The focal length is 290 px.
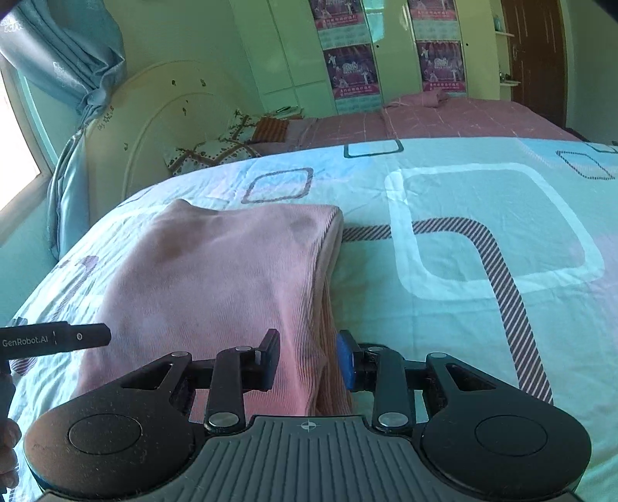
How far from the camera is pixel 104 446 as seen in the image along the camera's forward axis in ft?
0.128

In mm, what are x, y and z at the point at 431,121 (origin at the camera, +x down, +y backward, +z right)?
(-707, -1178, 593)

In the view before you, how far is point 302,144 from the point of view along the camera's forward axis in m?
1.433

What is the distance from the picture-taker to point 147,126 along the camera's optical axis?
0.927 m

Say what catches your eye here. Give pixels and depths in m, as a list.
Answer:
- pink garment (216, 278): 0.232 m
- patterned bedsheet (482, 239): 0.259 m
- headboard (154, 115): 0.956 m

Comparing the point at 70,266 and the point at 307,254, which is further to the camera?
the point at 70,266

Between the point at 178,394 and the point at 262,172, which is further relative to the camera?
the point at 262,172

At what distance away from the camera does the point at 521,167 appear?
1.112ft

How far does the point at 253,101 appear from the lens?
198.3 cm

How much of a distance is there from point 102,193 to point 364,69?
6.808 ft

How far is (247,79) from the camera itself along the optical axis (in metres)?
1.914

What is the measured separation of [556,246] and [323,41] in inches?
91.54

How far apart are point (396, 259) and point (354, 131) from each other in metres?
1.360

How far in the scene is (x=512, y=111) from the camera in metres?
1.170

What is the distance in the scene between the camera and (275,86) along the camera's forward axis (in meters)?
2.064

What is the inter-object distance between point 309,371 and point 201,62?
1731 millimetres

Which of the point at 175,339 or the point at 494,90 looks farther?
the point at 494,90

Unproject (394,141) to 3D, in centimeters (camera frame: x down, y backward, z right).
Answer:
(-23.4, -48.3, 15.9)
